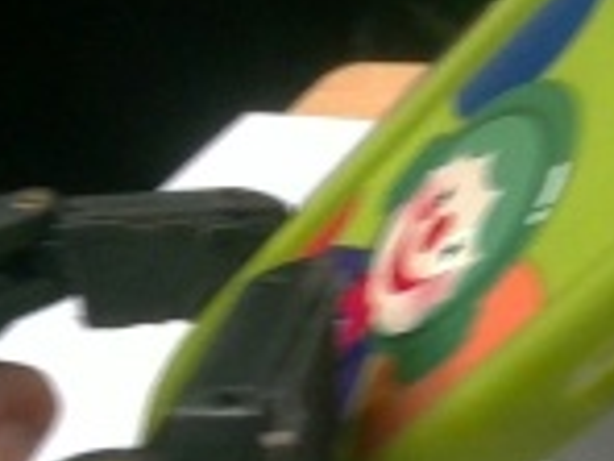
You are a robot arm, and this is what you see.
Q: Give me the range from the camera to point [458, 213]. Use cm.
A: ~11.7cm
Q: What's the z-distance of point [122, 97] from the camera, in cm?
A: ~114.1cm
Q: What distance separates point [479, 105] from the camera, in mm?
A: ~128mm
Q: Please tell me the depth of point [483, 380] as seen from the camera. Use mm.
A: ~98mm
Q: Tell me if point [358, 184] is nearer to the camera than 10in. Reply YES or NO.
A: YES
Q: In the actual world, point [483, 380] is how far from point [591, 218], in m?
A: ~0.021m
